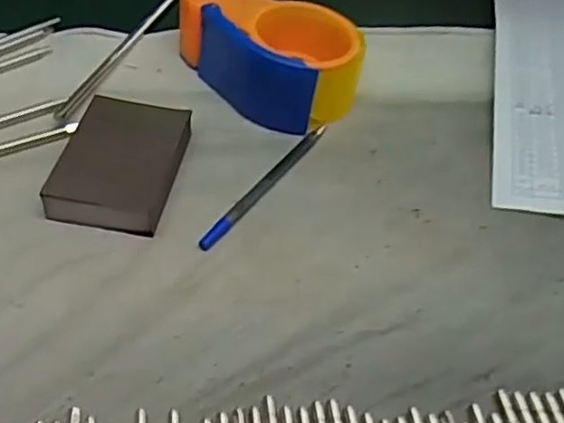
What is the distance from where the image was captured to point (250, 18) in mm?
471

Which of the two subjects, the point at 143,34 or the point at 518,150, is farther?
the point at 143,34

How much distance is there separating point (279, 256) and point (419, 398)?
0.369ft

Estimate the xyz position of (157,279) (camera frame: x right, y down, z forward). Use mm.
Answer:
(-72, 39, 380)

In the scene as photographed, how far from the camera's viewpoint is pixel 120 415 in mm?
320

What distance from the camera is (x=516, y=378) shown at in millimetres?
355

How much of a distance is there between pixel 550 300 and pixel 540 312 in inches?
0.49

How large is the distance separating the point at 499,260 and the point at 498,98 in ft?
0.511

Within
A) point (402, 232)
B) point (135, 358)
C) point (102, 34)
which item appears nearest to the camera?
point (135, 358)

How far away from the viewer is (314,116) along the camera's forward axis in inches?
18.85

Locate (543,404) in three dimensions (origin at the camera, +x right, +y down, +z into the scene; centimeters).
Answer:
(13.1, 9.7, 34.6)

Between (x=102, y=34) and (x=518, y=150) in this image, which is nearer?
(x=518, y=150)

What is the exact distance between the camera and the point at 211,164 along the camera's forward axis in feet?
1.480

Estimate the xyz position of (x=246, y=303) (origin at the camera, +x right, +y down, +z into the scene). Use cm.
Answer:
(-2.0, 5.2, 37.2)

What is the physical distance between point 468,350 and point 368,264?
0.244 ft

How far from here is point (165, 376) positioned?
1.104 feet

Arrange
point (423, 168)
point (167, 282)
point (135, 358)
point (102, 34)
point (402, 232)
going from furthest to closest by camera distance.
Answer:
point (102, 34)
point (423, 168)
point (402, 232)
point (167, 282)
point (135, 358)

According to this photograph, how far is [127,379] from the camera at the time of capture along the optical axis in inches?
13.12

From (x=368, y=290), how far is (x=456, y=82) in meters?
0.218

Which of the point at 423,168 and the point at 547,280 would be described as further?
the point at 423,168

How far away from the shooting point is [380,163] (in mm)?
468

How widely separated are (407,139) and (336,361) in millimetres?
196

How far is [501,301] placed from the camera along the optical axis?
15.29 inches
